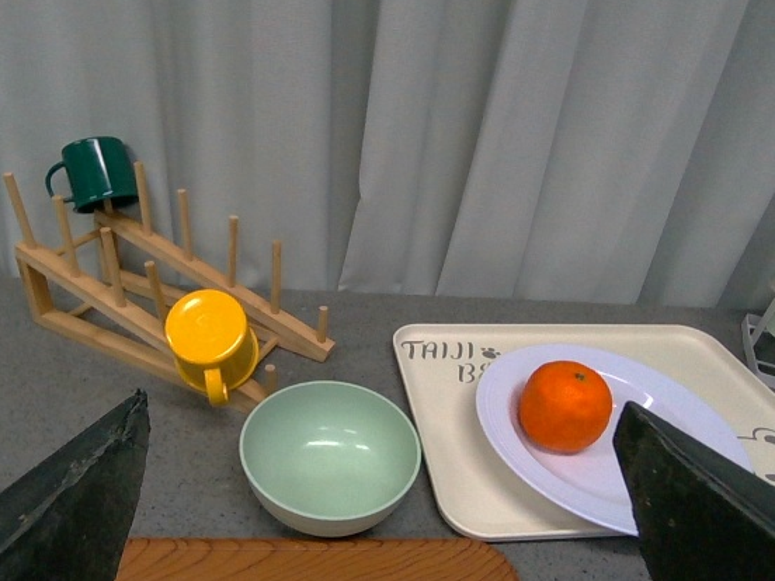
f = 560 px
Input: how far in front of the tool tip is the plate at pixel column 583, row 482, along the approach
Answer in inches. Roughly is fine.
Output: 10 in
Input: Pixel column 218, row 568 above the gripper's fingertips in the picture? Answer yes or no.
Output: no
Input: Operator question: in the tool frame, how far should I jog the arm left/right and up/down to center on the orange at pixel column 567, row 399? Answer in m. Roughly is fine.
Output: 0.19 m right, then 0.22 m down
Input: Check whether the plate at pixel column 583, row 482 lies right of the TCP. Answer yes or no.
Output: yes
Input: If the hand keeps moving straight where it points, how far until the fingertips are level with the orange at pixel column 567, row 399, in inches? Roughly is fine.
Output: 11 in
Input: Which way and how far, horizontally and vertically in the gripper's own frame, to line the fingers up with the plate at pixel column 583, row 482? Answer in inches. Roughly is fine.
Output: 8 in right, then 11 in down
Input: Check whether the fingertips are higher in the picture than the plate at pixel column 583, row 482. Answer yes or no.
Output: yes
